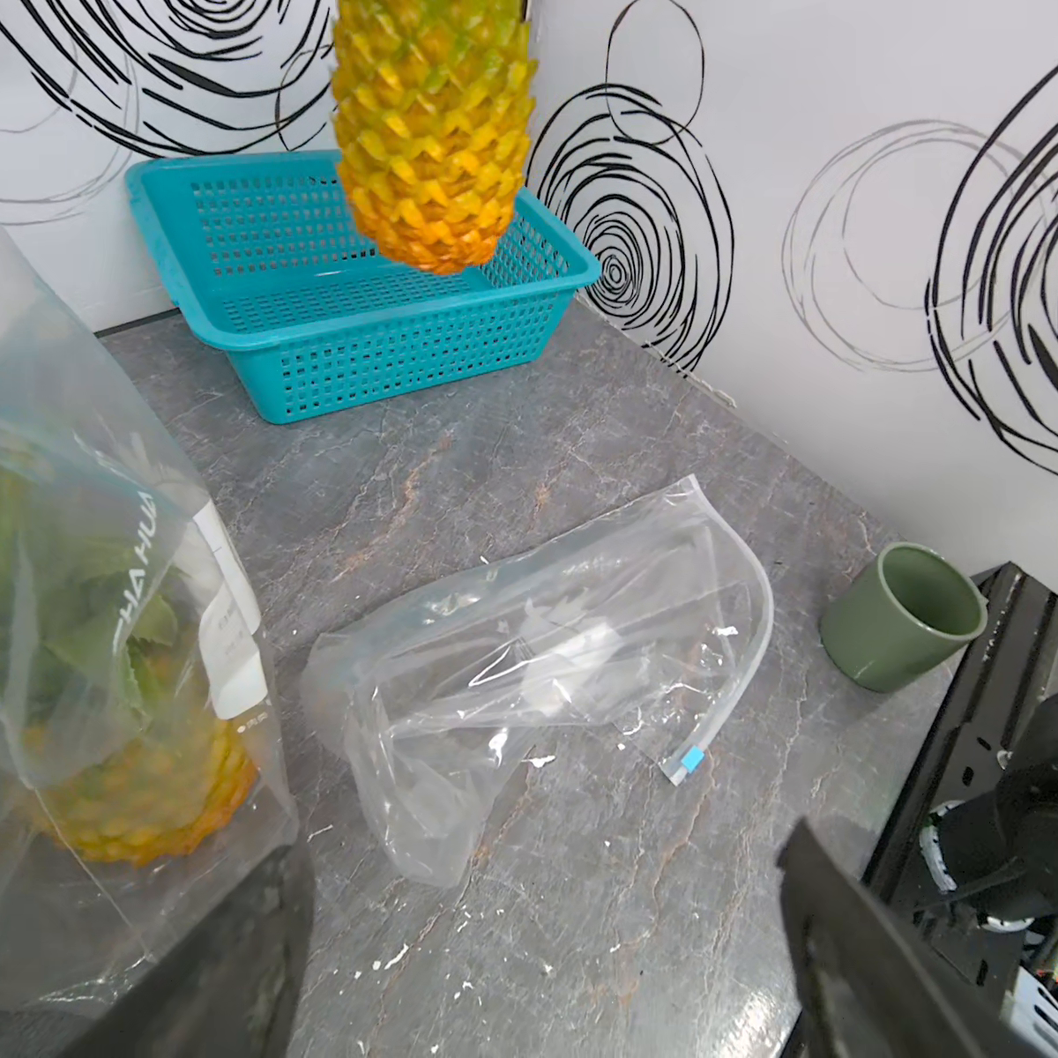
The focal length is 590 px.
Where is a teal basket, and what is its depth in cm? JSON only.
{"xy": [338, 328], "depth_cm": 43.2}
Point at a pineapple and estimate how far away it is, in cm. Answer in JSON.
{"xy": [432, 60], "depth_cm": 25.8}
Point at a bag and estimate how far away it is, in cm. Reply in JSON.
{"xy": [614, 626], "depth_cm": 44.6}
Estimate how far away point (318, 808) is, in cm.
33.8
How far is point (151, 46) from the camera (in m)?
0.468
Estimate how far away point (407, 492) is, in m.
0.489
